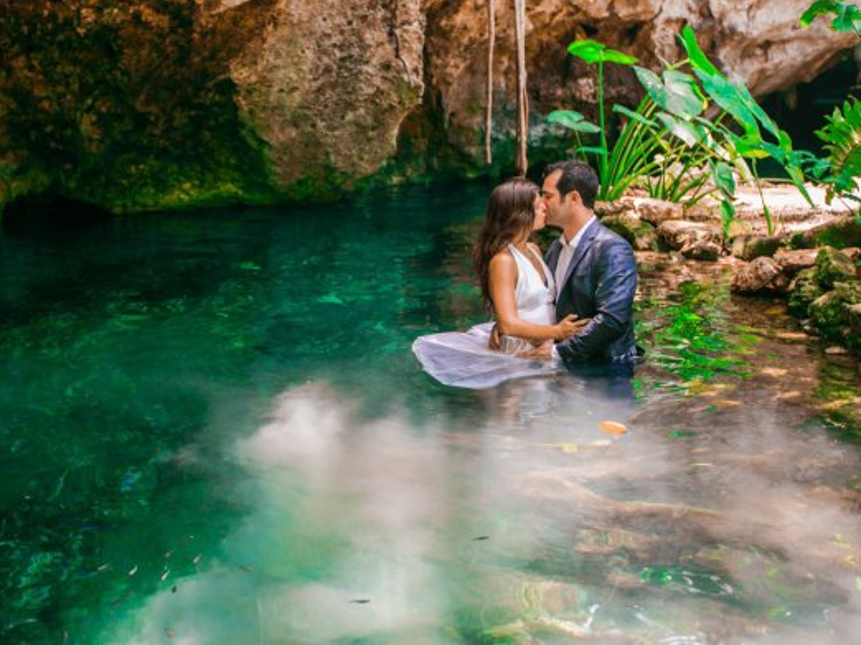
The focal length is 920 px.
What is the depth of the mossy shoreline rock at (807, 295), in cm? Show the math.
Endpoints: (816, 271), (789, 311)
True size ≈ 34.5 cm
Size in the image = √((816 - 789)² + (311 - 271)²) = 48 px
Distance = focal length · true size / size in the image = 920 · 34.5 / 48 = 661.2 cm
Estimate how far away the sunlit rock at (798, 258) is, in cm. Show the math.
Endpoints: (773, 258), (817, 256)
True size ≈ 34.3 cm
Size in the image = √((817 - 773)² + (258 - 256)²) = 44 px
Distance = focal length · true size / size in the image = 920 · 34.3 / 44 = 717.2 cm
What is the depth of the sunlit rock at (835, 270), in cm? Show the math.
Endpoints: (814, 268), (860, 268)
True size ≈ 32.3 cm
Size in the image = 860 - 814 = 46 px
Distance = focal length · true size / size in the image = 920 · 32.3 / 46 = 646.0 cm
